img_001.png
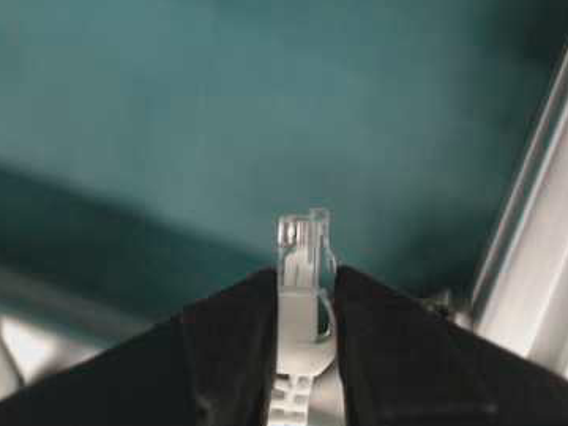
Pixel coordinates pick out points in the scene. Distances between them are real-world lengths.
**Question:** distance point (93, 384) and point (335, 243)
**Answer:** 13.9 centimeters

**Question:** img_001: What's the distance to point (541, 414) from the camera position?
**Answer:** 8.8 centimeters

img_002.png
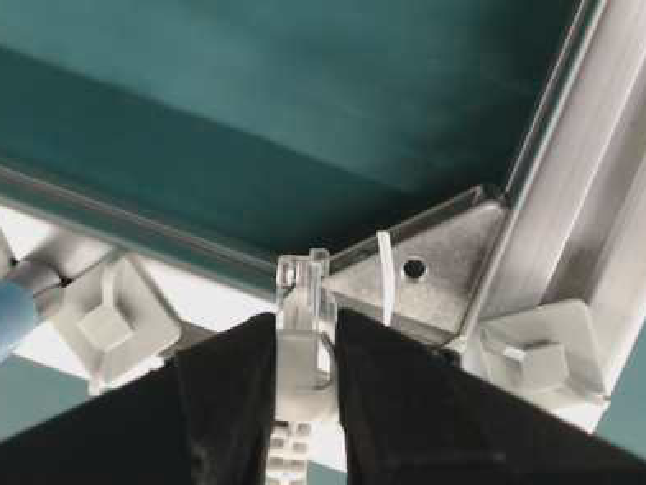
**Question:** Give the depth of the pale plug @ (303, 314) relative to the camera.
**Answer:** 15.9 centimeters

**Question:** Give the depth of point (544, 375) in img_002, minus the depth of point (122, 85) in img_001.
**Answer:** -4.2 centimeters

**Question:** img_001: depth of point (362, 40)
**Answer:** 22.3 centimeters

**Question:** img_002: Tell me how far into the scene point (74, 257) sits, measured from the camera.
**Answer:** 19.9 centimeters

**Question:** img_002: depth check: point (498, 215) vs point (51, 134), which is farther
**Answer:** Point (51, 134)

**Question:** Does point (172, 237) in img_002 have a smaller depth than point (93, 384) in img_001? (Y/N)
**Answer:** N

